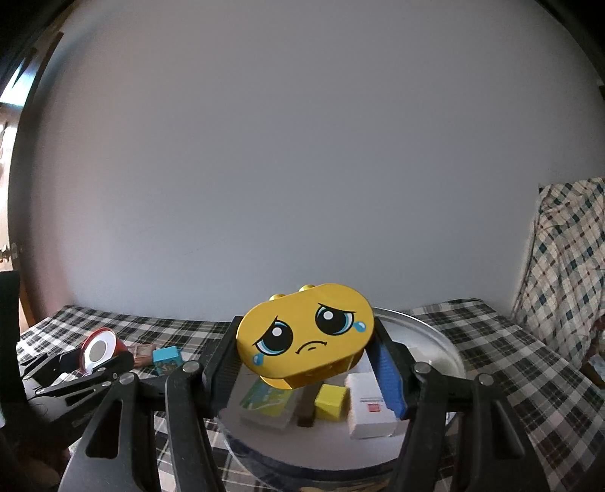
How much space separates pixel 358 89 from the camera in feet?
1.047

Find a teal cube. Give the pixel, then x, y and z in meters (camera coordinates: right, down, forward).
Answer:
[167, 358], at (-0.177, 0.127, 0.242)

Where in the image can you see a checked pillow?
(567, 265)

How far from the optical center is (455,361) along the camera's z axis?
18.0 cm

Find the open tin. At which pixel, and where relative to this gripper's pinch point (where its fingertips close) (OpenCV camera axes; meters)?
[446,348], offset (0.151, 0.059, 0.075)

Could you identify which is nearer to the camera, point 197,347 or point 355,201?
point 197,347

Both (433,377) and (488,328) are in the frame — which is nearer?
(433,377)

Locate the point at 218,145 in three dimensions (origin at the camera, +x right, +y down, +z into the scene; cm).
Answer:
(-14.7, -19.2, 34.0)

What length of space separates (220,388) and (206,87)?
455mm

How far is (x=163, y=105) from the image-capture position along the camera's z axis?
311 millimetres

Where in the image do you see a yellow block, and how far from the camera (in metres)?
[306,335], 0.090 metres

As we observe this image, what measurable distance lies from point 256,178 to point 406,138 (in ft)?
0.890

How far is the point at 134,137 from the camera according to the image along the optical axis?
1.063ft

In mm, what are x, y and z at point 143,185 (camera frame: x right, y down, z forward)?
(-309, -141, 351)

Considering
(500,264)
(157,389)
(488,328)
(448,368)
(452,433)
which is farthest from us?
(500,264)

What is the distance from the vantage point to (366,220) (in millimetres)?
377

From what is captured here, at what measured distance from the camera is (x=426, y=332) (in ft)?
0.803

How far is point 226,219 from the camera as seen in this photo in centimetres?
37.2

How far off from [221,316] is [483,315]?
0.514 meters

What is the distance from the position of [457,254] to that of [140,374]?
582 millimetres

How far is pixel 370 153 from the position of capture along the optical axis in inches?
13.77
